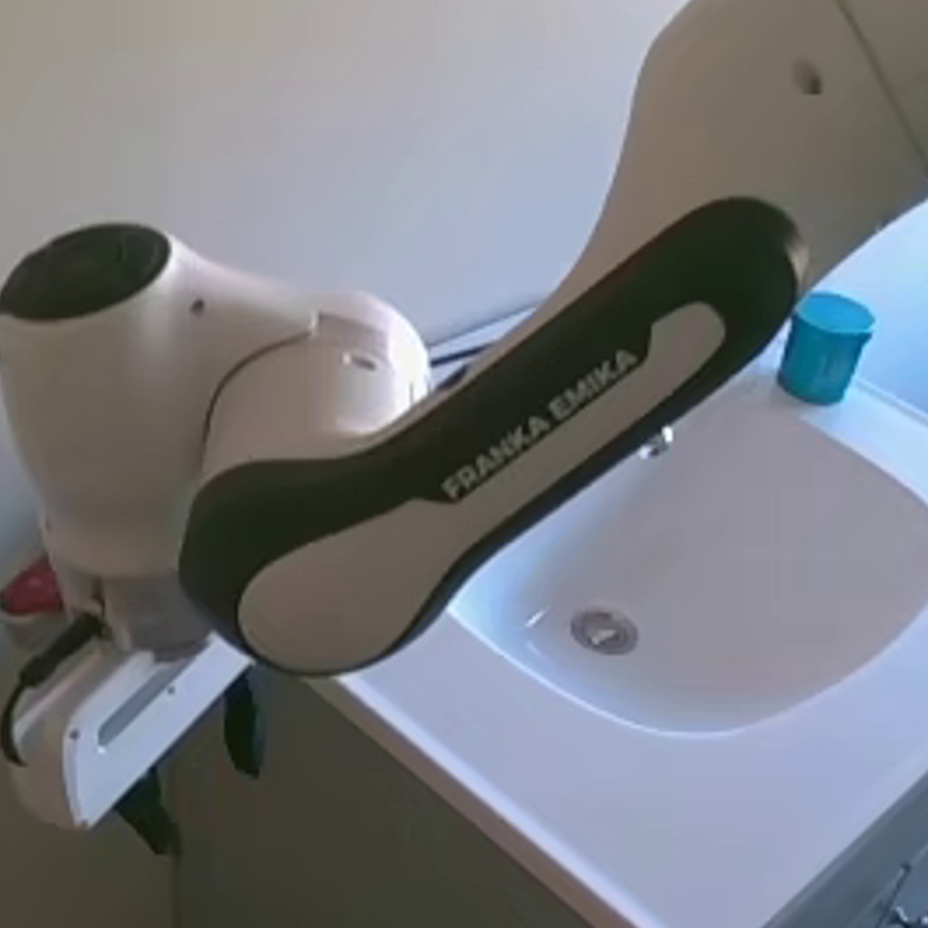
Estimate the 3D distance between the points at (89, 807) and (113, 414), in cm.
20.8
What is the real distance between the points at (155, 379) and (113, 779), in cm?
21.6
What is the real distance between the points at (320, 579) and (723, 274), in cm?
17.8
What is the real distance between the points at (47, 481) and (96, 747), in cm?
13.6
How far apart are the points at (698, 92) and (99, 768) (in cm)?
40.1
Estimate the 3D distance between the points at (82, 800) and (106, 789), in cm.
1.7
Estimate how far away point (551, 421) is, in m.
0.488
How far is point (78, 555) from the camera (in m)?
0.604
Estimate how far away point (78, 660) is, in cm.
63.3
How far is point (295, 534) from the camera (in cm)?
49.8
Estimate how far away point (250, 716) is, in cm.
77.8
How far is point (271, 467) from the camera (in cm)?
51.0
